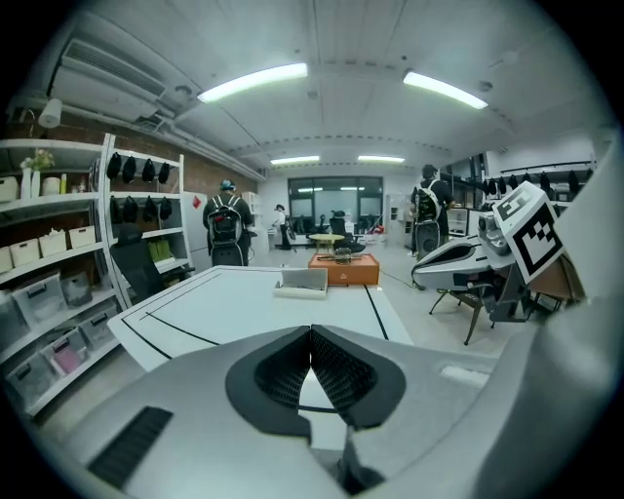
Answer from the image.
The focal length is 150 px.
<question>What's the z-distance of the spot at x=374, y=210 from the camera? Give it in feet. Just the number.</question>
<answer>14.8</answer>
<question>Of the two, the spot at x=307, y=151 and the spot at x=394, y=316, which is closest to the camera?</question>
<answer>spot at x=394, y=316</answer>
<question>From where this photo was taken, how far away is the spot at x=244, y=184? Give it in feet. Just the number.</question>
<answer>13.5</answer>
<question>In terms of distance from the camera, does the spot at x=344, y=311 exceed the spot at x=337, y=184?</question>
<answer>no</answer>
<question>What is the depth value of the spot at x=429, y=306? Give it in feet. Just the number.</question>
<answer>4.8</answer>
